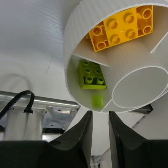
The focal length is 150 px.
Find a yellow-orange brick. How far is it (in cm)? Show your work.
Pixel: (120, 26)
Opposite edges: (89, 38), (152, 16)
Size in the image = sqrt((152 - 89)^2 + (38 - 16)^2) = 67 px
Physical size ≈ 6.4 cm
Distance = focal length * physical size / size in the image = 150 * 6.4 / 67 = 14.3 cm
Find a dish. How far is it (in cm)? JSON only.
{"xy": [70, 39], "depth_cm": 14.4}
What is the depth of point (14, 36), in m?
0.199
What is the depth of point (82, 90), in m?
0.205
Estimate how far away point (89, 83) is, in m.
0.199
